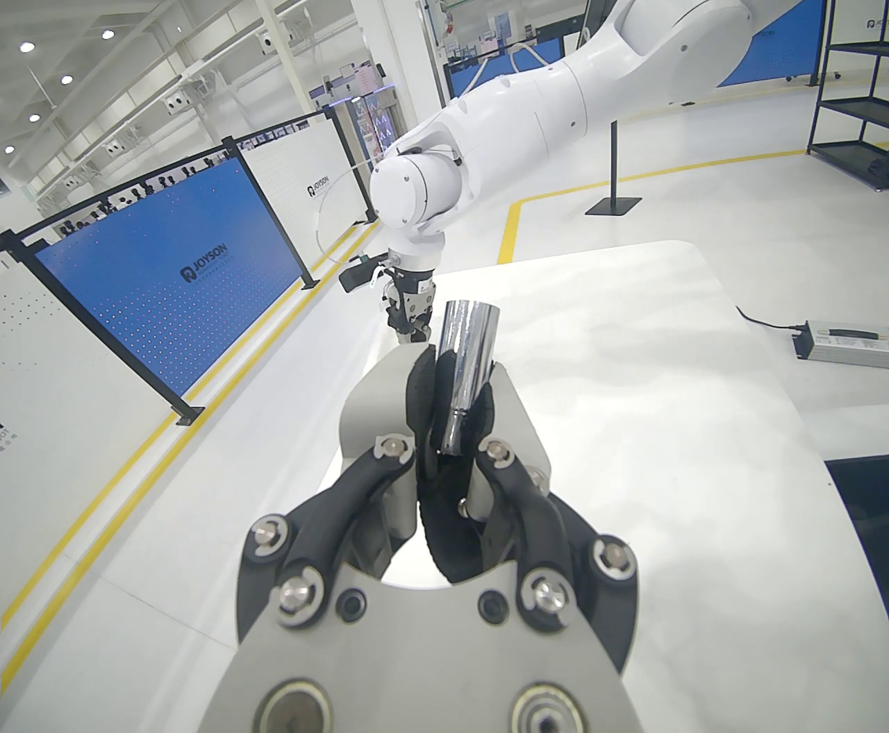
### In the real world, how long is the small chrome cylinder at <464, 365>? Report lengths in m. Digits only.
0.051

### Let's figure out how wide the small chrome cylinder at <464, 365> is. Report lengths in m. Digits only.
0.017

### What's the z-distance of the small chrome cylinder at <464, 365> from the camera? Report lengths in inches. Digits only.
4.2

